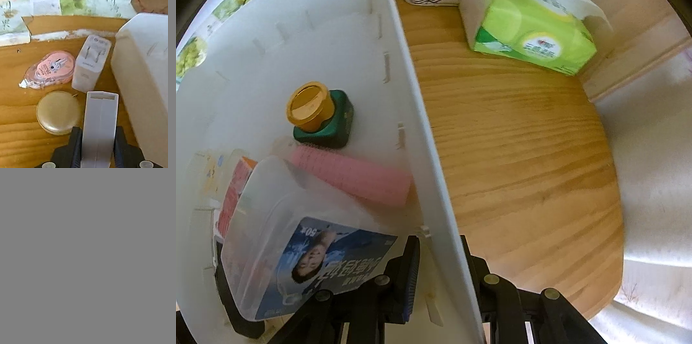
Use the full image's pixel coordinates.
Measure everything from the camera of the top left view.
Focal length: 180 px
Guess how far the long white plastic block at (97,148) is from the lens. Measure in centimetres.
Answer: 10.4 cm
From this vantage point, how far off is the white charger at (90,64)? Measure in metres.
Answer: 0.198 m
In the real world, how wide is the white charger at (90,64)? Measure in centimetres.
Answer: 3.2 cm
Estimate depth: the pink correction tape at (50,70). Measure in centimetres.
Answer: 22.7 cm
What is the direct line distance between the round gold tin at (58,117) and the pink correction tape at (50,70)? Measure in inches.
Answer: 2.5 in
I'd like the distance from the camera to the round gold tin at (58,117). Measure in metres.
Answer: 0.201 m
